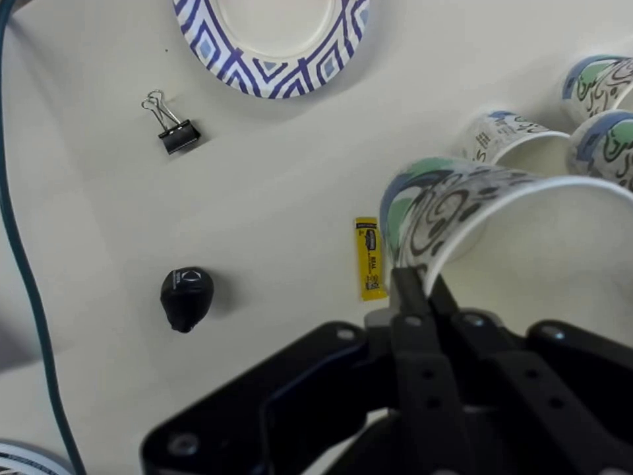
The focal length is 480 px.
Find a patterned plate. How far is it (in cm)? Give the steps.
Position in the image: (275, 80)
Edges: (190, 50), (357, 50)
Size in pixels = 357 - 190 = 167 px
True size ~ 13.4 cm
Depth = focal length * true size / size in pixels = 480 * 13.4 / 167 = 38.5 cm
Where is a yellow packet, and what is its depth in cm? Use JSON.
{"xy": [370, 258], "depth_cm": 53.8}
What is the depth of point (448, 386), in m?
0.094
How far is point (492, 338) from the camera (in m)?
0.120
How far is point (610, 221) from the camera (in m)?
0.179
